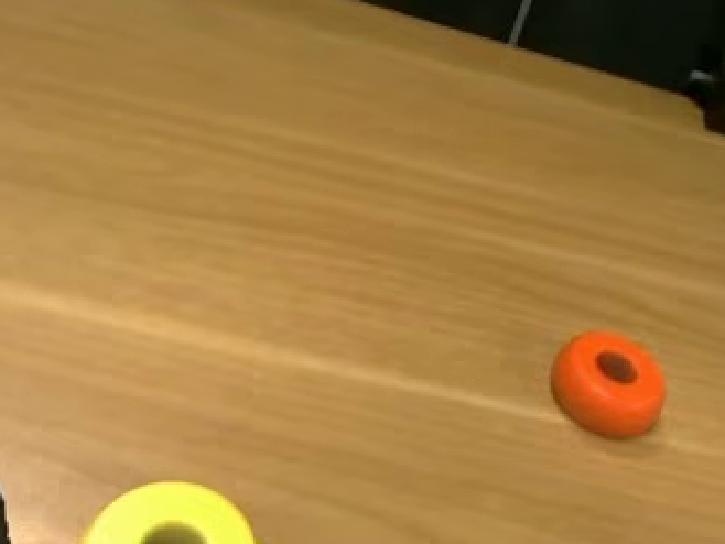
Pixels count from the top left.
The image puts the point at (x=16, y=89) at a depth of 403 mm.
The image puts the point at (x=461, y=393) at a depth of 325 mm.
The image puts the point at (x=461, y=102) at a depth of 513 mm.
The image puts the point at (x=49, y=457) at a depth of 261 mm.
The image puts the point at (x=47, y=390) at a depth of 279 mm.
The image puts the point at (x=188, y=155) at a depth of 397 mm.
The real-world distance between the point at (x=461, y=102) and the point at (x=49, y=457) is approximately 333 mm.
